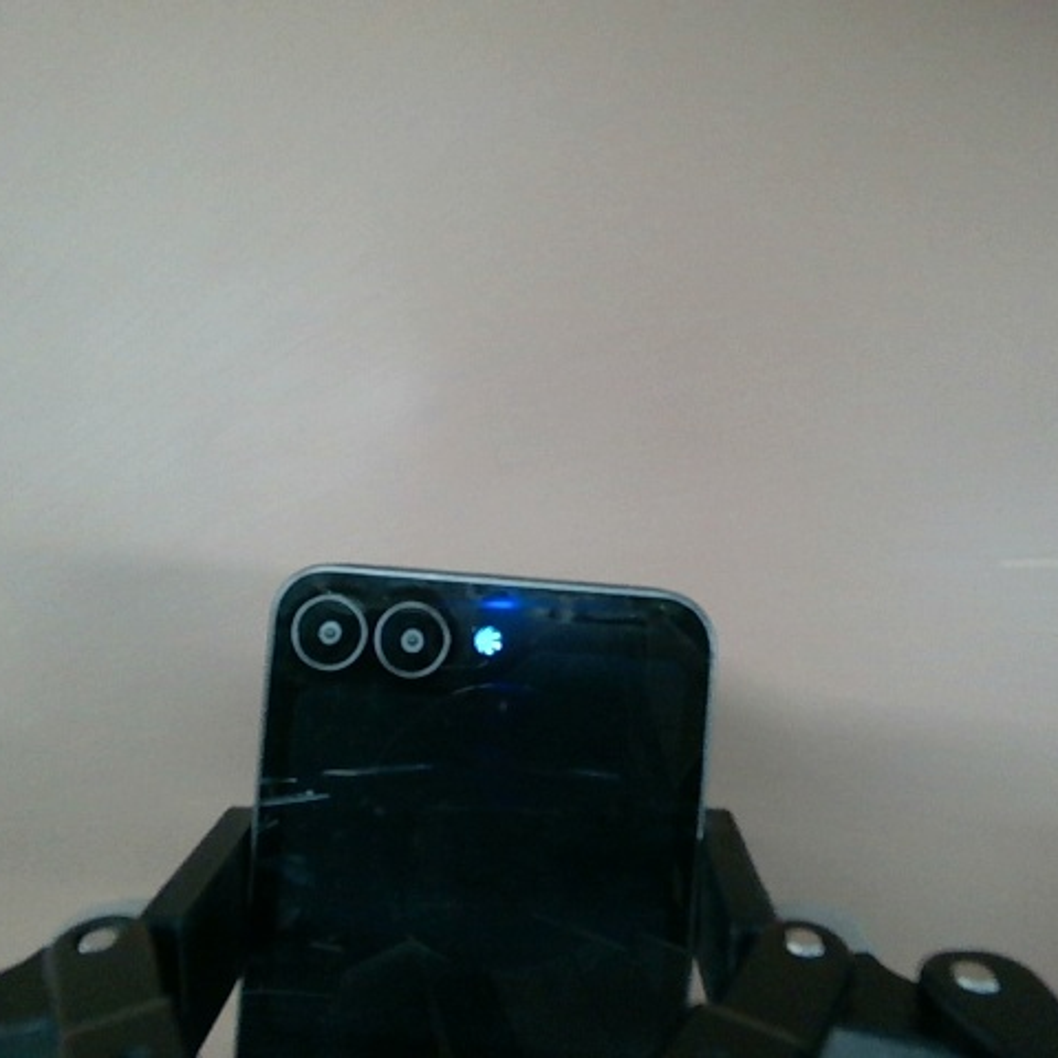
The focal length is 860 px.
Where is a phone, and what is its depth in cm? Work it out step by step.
Pixel: (479, 827)
Opposite edges: (256, 808), (696, 839)
Span in the image = √((696 - 256)² + (839 - 808)²) = 441 px
Real span ≈ 7.4 cm
Depth = focal length · real span / span in the image = 860 · 7.4 / 441 = 14.4 cm
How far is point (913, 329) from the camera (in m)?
0.252
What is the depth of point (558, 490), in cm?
24.0
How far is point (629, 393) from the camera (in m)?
0.243
